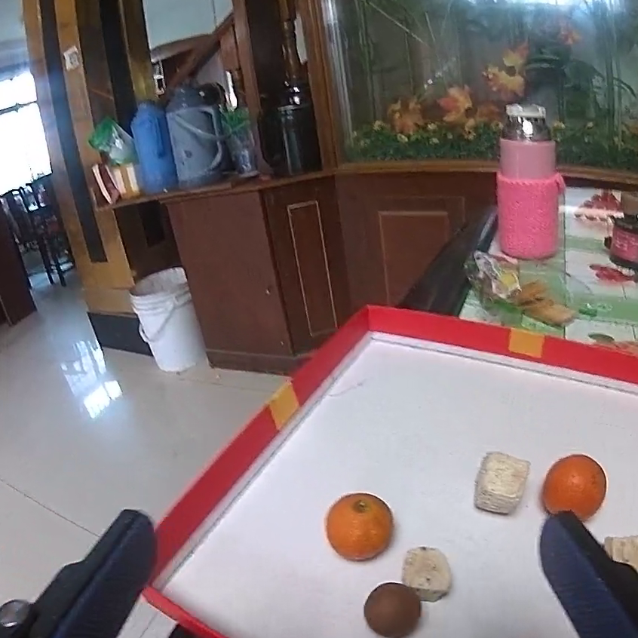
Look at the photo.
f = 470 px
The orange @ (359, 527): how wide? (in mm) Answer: Just about 29 millimetres.
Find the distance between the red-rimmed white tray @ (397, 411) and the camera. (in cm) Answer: 29.0 centimetres or so.
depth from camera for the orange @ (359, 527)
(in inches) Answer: Its depth is about 7.5 inches.
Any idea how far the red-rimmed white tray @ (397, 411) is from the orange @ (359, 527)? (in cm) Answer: It's about 11.1 centimetres.
